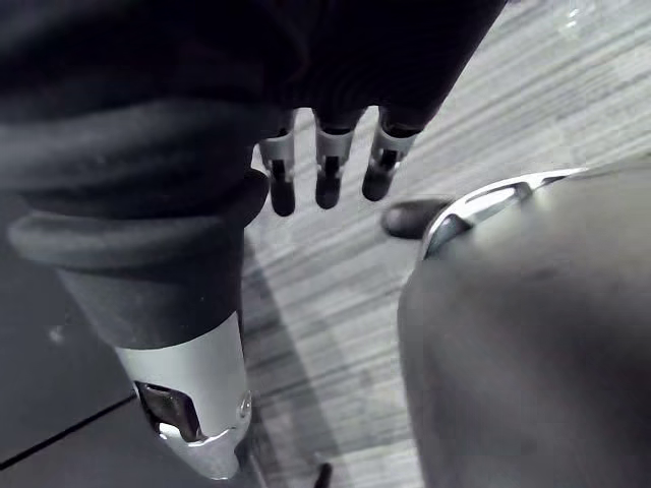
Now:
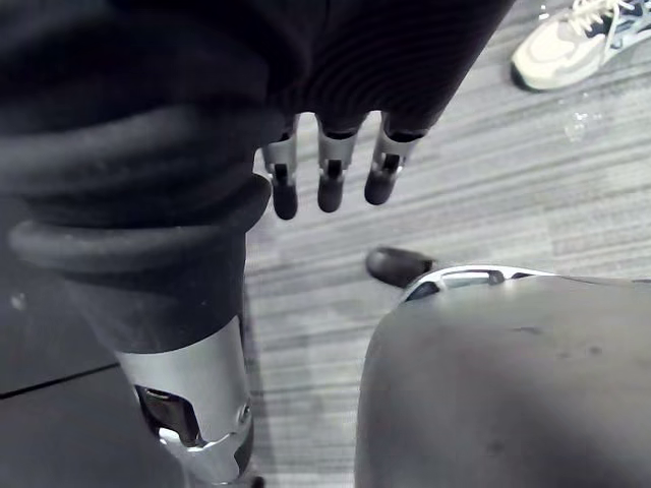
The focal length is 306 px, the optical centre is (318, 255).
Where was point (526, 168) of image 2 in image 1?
[527, 81]
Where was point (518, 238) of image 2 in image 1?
[536, 157]
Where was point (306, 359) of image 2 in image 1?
[343, 336]
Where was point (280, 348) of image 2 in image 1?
[314, 331]
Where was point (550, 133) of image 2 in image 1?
[544, 38]
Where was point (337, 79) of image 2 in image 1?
on the gripper
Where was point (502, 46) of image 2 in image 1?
out of view
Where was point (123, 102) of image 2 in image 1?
on the gripper
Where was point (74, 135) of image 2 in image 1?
on the gripper
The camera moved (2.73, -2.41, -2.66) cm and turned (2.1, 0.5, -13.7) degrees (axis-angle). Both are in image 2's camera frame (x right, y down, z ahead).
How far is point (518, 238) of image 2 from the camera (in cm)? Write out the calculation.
Same point in image 1: (536, 157)
Lens distortion: small
With the camera's turn undone = (536, 157) rotated by (-2.1, -0.5, 13.7) degrees = (546, 223)
Parallax in x = 546 - 518 = 28 px
Pixels from centre = 546 - 318 = 228 px
Depth = (focal length * move right - pixels from centre * move ahead) / parallax = (306 * 2.73 - 228 * (-2.66)) / 28 = (835.38 - (-606.48)) / 28 = 1441.86 / 28 = 51.5 cm
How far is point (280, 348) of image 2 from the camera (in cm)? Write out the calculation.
Same point in image 1: (314, 331)
Lens distortion: small
With the camera's turn undone = (314, 331) rotated by (-2.1, -0.5, 13.7) degrees = (292, 339)
Parallax in x = 292 - 280 = 12 px
Pixels from centre = 292 - 318 = -26 px
Depth = (focal length * move right - pixels from centre * move ahead) / parallax = (306 * 2.73 - (-26) * (-2.66)) / 12 = (835.38 - 69.16) / 12 = 766.22 / 12 = 63.9 cm
